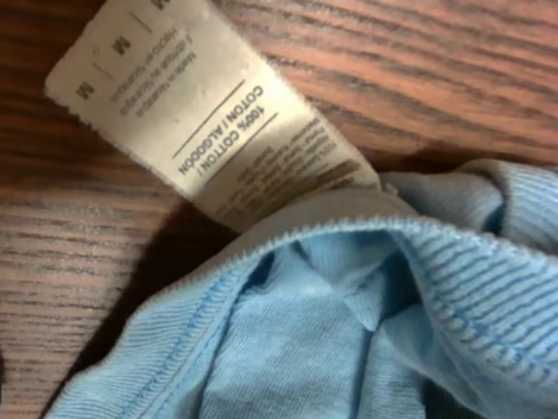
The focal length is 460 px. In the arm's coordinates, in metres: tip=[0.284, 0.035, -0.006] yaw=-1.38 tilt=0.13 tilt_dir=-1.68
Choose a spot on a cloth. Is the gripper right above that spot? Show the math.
Cloth: at (468, 280)
Going straight down, the gripper lands at: (209, 360)
Gap right in the image ~ 0.034 m
Gap up in the image ~ 0.036 m
Image right, in the arm's axes = (cos(yaw), sin(yaw)) = (cos(-1.38), sin(-1.38)) = (0.190, -0.982)
Image up, in the arm's axes = (-sin(yaw), cos(yaw)) = (0.982, 0.190)
Move = gap right * image right + gap up * image up = 0.034 * (0.190, -0.982) + 0.036 * (0.982, 0.190) = (0.042, -0.027) m
Target = tip + move = (0.284, 0.035) + (0.042, -0.027) = (0.326, 0.008) m
Length of the move = sqrt(0.042**2 + (-0.027)**2) = 0.050 m
Lined up (within 0.02 m)? 0.050 >= 0.02, so no
